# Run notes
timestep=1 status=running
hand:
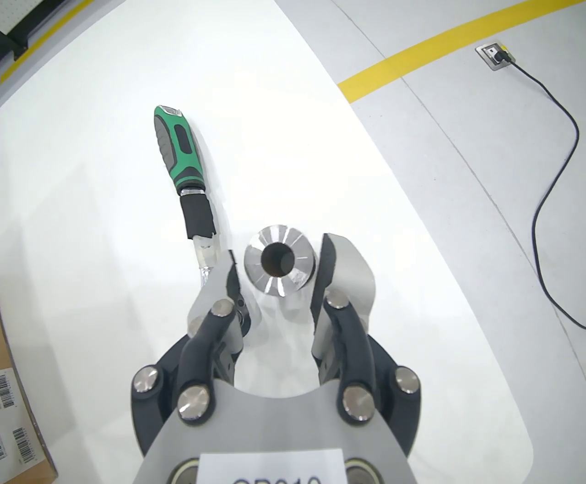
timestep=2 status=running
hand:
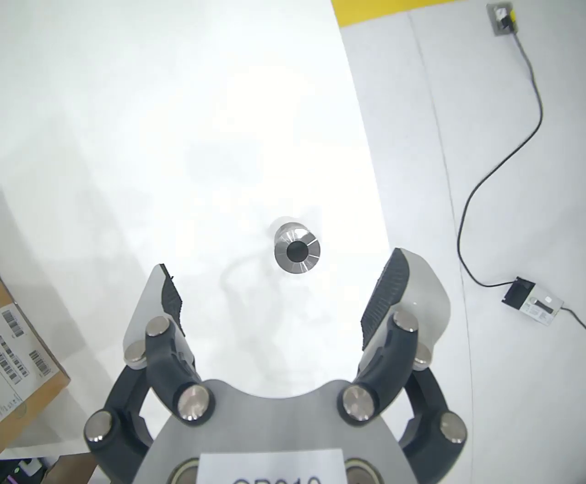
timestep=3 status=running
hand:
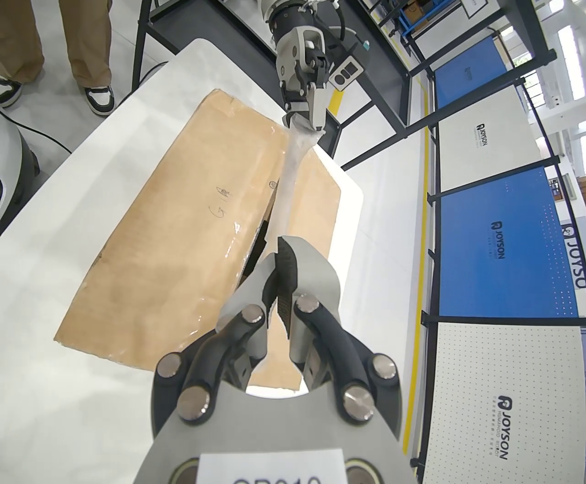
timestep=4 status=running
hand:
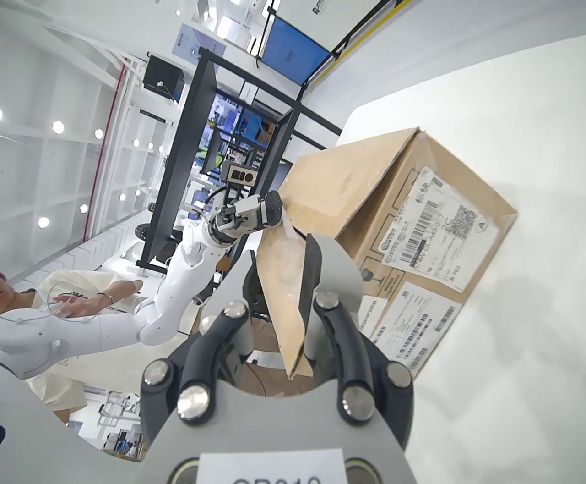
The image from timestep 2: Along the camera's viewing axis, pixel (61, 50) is 0.185 m out.
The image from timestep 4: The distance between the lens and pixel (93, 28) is 2.843 m.
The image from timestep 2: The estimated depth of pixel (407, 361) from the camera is 0.069 m.
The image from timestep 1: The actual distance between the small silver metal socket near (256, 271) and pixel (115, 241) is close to 0.170 m.
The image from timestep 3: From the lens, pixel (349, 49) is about 0.307 m away.
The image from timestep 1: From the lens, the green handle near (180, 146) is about 0.171 m away.
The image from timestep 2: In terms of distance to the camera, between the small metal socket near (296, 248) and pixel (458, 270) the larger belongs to pixel (458, 270).
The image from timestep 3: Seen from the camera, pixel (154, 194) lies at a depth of 0.210 m.
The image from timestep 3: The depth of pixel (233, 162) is 0.257 m.
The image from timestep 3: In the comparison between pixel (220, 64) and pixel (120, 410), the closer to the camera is pixel (120, 410).
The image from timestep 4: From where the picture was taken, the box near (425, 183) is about 0.177 m away.
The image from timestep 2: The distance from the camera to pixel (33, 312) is 0.246 m.
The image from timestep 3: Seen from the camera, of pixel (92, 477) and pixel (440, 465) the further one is pixel (440, 465).
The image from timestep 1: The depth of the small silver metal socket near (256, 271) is 0.107 m.
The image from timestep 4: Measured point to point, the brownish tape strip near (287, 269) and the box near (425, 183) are 0.180 m apart.
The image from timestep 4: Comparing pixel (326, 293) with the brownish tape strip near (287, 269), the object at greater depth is the brownish tape strip near (287, 269).
